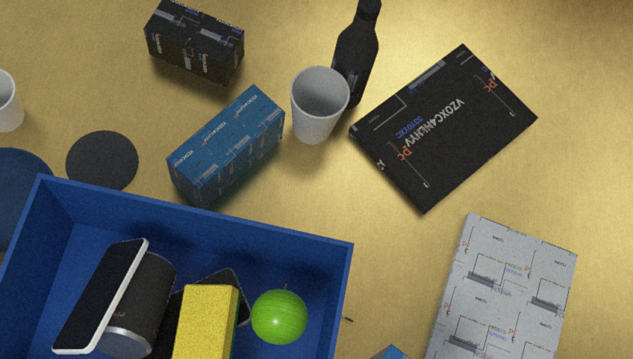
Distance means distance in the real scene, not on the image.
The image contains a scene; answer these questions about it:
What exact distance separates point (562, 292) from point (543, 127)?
274 millimetres

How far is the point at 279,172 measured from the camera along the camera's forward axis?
3.233 feet

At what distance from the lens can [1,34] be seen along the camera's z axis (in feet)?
3.351

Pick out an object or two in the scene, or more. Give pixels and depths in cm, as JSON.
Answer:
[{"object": "bottle", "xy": [357, 49], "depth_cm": 89.3}, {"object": "box", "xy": [442, 127], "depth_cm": 101.9}, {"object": "phone", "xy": [100, 298], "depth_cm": 73.7}]

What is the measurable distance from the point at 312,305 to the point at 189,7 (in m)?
0.478

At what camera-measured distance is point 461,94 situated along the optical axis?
1.045 m

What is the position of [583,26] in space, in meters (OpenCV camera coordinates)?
(0.467, -0.267, 1.149)

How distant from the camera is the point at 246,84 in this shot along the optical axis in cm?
103.5

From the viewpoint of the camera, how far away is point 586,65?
1.119 meters

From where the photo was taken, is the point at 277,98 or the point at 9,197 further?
the point at 277,98

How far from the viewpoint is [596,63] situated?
1.122 meters

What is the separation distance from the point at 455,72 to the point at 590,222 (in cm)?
31.3

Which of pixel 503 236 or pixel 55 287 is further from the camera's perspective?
pixel 503 236

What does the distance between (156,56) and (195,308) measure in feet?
1.491

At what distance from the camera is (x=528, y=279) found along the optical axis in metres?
0.946

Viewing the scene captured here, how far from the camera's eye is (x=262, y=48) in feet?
3.484

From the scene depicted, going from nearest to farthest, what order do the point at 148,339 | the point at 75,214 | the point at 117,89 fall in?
1. the point at 148,339
2. the point at 75,214
3. the point at 117,89

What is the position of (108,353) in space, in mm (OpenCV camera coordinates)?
(-241, 202, 763)
